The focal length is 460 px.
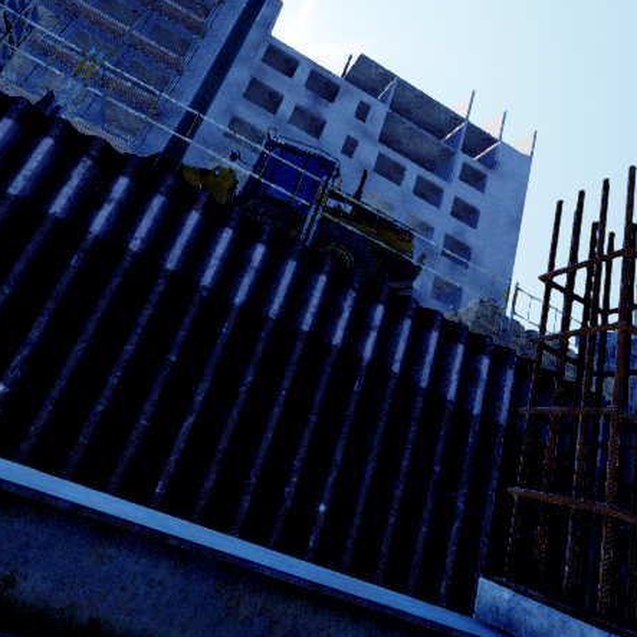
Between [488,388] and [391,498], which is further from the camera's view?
[488,388]

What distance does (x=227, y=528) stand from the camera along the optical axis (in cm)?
552

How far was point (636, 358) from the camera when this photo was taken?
11.7 m

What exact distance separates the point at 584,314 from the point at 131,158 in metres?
5.41

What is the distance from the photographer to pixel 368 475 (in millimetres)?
6365

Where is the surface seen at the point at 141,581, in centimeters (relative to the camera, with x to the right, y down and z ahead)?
(-54, 79, 141)

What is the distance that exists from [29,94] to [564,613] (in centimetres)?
3396

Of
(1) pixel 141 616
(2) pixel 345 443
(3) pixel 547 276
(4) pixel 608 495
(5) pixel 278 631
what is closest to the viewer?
(1) pixel 141 616

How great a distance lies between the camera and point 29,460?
4.80 meters

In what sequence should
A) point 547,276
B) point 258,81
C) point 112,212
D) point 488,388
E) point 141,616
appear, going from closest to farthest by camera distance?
point 141,616, point 547,276, point 112,212, point 488,388, point 258,81

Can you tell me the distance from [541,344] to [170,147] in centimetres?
611

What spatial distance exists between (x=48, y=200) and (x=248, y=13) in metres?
5.17

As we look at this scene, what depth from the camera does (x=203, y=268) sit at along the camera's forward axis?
5.96m

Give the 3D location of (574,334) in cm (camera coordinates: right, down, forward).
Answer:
(127, 7, 241)

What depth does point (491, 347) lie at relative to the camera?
768cm

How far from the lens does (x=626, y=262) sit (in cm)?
234

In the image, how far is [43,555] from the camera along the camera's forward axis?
1.32 metres

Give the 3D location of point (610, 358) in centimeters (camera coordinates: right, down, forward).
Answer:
(730, 95, 1230)

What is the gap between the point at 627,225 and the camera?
242 centimetres

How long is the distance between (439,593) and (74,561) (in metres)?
6.31

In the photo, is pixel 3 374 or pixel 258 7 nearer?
pixel 3 374

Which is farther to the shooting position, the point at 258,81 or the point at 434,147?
the point at 434,147

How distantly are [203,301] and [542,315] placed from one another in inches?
166
